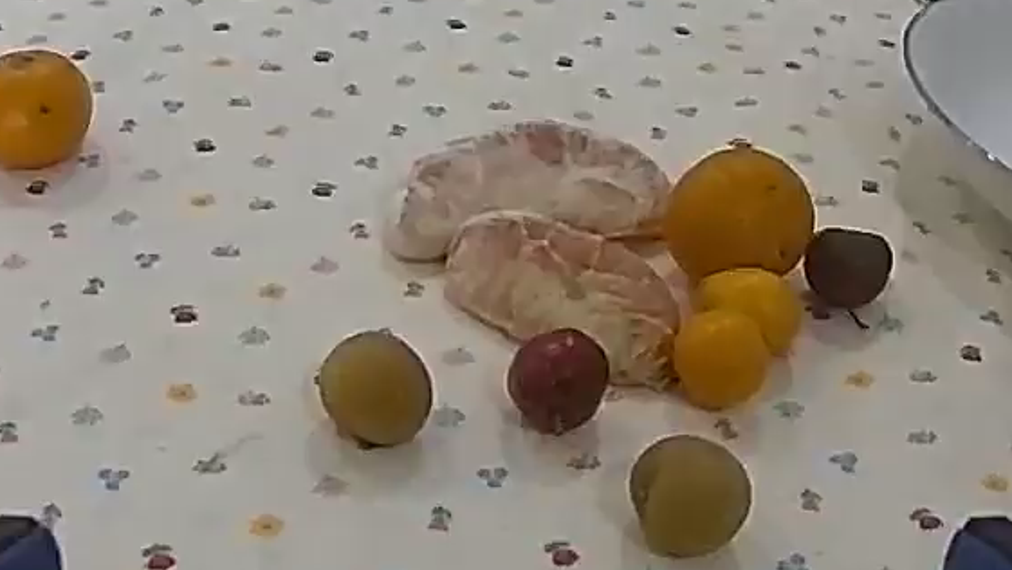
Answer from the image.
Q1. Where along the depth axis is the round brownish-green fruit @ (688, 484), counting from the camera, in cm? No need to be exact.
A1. 29 centimeters.

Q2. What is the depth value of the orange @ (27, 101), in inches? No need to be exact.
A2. 15 inches.

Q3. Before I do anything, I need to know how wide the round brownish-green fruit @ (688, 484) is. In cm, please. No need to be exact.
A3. 3 centimeters.

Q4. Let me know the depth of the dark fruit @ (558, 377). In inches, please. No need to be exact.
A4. 13 inches.

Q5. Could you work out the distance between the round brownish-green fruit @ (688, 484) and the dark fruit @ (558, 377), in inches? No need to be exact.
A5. 2 inches.

